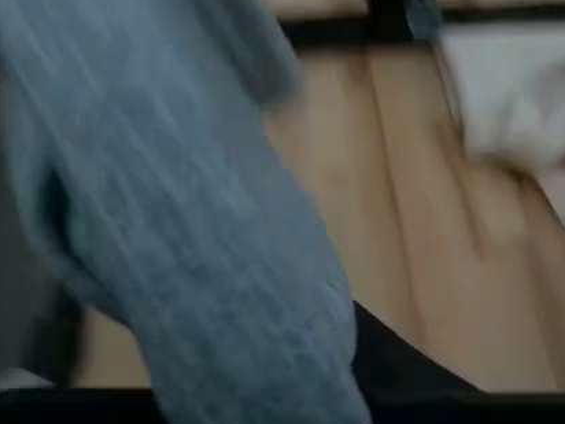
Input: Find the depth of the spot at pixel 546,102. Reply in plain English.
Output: Measured from the camera, the spot at pixel 546,102 is 52.5 cm away.
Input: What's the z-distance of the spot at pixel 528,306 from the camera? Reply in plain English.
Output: The distance between the lens and the spot at pixel 528,306 is 44.1 cm.
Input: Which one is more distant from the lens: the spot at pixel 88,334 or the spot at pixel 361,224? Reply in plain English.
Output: Checking the spot at pixel 88,334 against the spot at pixel 361,224, the farther from the camera turns out to be the spot at pixel 361,224.
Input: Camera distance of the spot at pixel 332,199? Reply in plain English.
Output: In camera coordinates, the spot at pixel 332,199 has a depth of 50.8 cm.
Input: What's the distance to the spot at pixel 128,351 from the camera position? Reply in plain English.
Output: In this image, the depth of the spot at pixel 128,351 is roughly 41.7 cm.
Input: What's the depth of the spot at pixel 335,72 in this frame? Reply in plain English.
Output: The spot at pixel 335,72 is at a depth of 62.1 cm.
